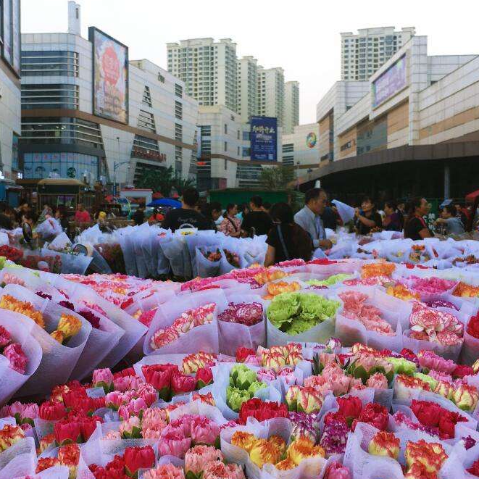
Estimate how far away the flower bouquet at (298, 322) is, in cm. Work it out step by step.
Edges: (265, 311), (338, 311)
Actual size ~ 28.4 cm
Size in pixels = 338 - 265 = 73 px
Focal length ~ 590 px
Distance from the camera = focal length * actual size / size in pixels = 590 * 28.4 / 73 = 229.5 cm
